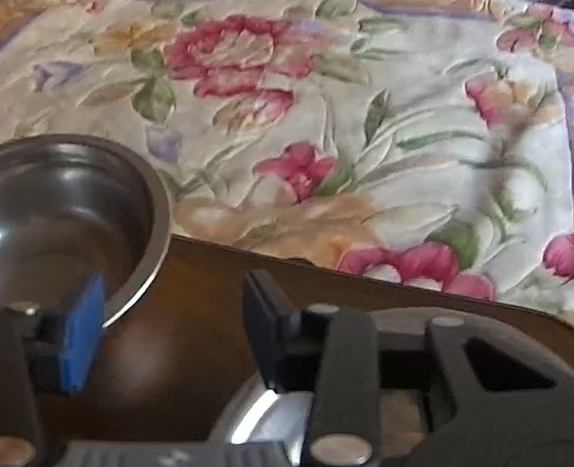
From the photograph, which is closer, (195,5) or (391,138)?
(391,138)

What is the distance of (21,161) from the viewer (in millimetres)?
251

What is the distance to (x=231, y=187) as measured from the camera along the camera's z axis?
0.707m

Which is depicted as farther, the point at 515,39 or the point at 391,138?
the point at 515,39

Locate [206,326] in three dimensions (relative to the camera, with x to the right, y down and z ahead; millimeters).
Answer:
(-32, 39, 236)

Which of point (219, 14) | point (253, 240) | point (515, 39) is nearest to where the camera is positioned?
point (253, 240)

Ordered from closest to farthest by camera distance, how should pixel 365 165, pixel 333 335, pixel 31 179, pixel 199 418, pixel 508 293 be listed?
pixel 333 335 → pixel 199 418 → pixel 31 179 → pixel 508 293 → pixel 365 165

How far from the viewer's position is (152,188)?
21.6 centimetres

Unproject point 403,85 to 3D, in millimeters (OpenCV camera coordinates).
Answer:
(185, -222, 856)

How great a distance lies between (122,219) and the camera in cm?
24.0

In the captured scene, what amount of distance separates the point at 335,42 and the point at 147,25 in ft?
1.172

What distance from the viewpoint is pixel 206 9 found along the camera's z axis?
1.045 m

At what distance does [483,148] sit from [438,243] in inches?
7.68

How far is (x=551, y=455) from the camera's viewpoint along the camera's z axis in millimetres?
61

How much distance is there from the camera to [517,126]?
2.550 feet

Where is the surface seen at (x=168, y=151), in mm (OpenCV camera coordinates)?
(-158, -110, 753)

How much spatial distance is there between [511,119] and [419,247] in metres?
0.297

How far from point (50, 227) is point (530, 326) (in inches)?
8.77

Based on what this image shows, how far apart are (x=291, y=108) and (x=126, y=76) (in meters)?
0.281

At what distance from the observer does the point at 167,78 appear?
0.867m

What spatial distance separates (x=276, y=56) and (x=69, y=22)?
42.9cm

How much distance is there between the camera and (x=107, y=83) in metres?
0.858

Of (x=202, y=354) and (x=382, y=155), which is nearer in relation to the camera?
(x=202, y=354)
